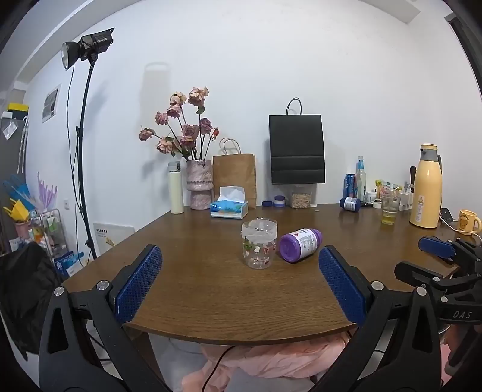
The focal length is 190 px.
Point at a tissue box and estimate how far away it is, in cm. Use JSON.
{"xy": [223, 208], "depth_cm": 72.3}
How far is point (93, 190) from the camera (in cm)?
102.3
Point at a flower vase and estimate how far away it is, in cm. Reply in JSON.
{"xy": [199, 170], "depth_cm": 83.9}
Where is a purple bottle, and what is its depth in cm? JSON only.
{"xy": [298, 244], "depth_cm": 35.5}
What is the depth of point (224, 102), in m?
0.896
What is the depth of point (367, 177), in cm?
90.8
